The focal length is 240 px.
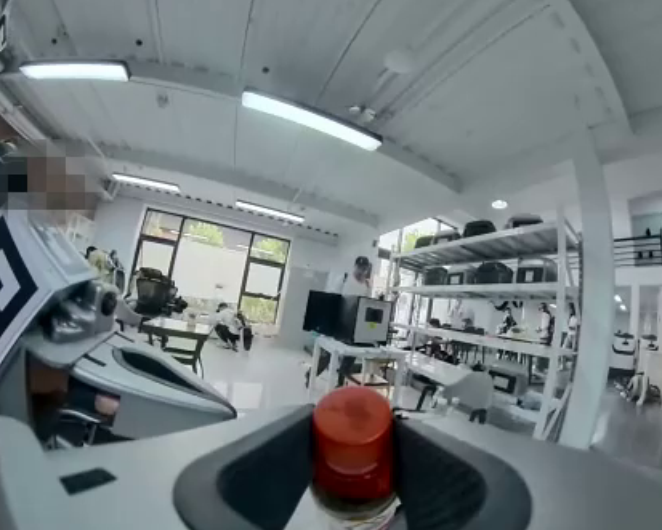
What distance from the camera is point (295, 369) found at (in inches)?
146.97

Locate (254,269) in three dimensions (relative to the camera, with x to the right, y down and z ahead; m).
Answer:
(-1.720, 0.093, 5.319)

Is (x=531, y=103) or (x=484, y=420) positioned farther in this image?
(x=531, y=103)

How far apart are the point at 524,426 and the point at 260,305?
5108 millimetres

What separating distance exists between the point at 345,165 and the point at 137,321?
9.969ft

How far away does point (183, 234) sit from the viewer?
507.5 cm

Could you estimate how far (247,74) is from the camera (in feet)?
5.79

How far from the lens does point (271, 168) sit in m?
3.39

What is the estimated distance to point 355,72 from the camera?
1.64 metres

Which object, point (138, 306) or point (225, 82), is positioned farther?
point (138, 306)

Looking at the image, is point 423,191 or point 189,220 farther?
point 189,220

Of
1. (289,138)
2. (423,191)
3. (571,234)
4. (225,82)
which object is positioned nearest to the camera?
(571,234)

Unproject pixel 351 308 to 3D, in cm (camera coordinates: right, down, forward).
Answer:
(19.7, 41.2, 226.6)

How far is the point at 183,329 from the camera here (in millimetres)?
2098

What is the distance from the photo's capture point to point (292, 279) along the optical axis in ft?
17.65

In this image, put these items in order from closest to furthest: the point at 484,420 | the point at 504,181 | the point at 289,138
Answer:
1. the point at 484,420
2. the point at 504,181
3. the point at 289,138

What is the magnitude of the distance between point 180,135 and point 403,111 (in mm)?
2702

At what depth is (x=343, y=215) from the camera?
4237 millimetres

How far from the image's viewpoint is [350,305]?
2311 mm

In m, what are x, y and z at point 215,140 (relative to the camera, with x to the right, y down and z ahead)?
(-1.469, -1.592, 2.796)

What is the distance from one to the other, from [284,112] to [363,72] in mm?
682

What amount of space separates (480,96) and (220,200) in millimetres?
5016

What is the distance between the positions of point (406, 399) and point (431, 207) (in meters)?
2.68
